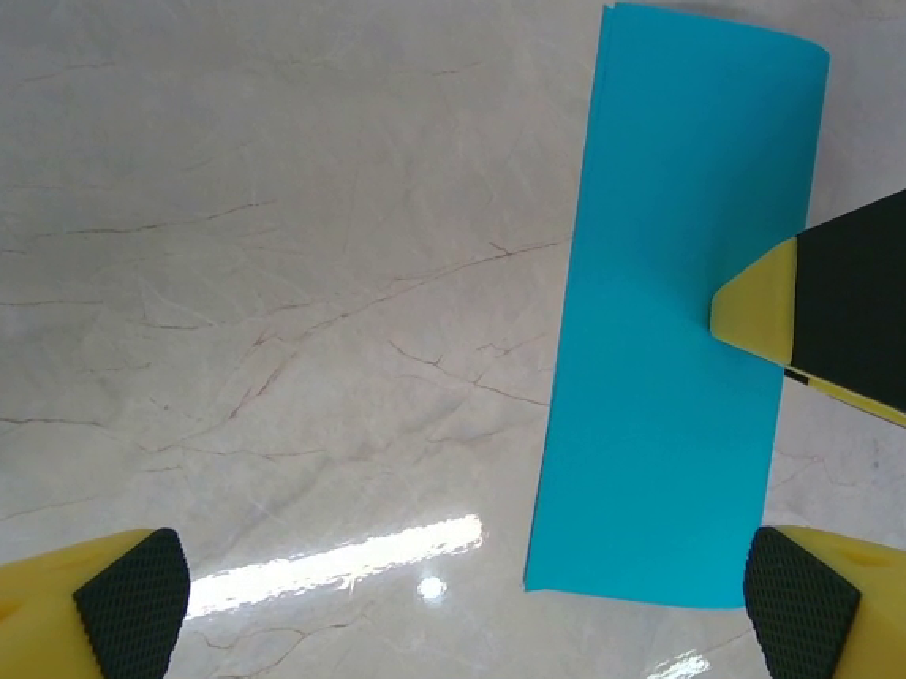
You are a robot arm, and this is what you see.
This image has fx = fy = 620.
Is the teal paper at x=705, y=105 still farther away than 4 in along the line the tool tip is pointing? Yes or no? yes
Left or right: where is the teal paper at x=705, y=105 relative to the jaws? right
